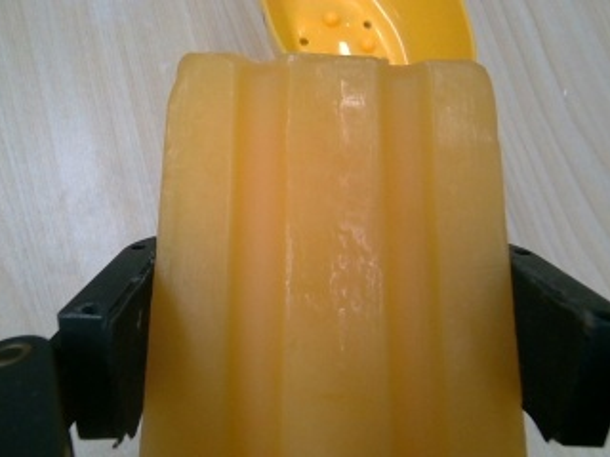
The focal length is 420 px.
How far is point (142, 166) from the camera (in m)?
0.202
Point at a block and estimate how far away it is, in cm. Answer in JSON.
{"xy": [336, 265], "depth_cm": 7.7}
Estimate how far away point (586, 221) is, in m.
0.206
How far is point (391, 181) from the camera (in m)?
0.082
